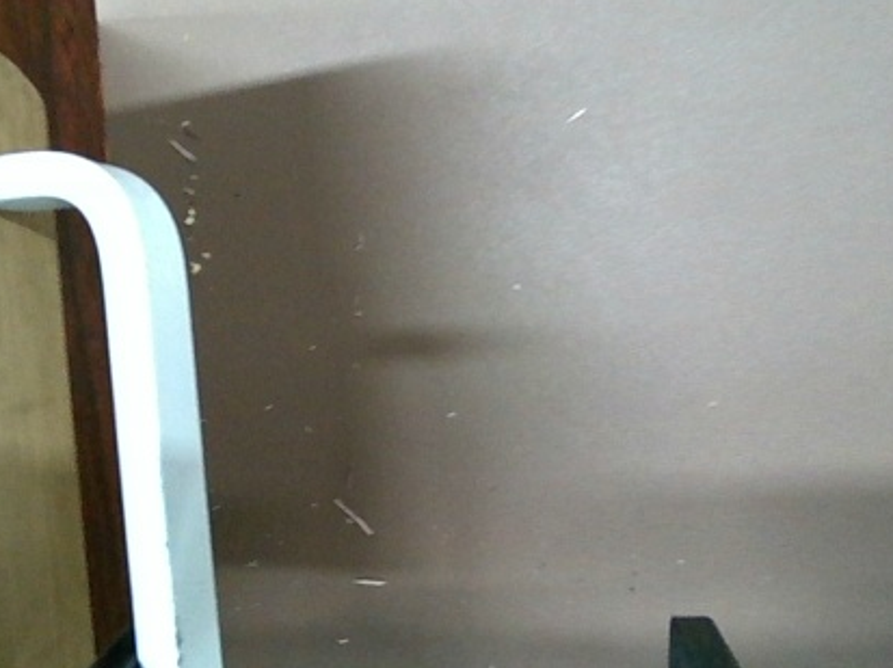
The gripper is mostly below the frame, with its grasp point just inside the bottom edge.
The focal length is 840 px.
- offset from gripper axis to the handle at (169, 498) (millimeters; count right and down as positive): -38, -39
